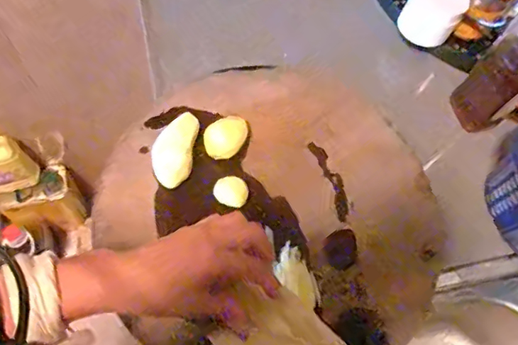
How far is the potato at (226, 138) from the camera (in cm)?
56.5
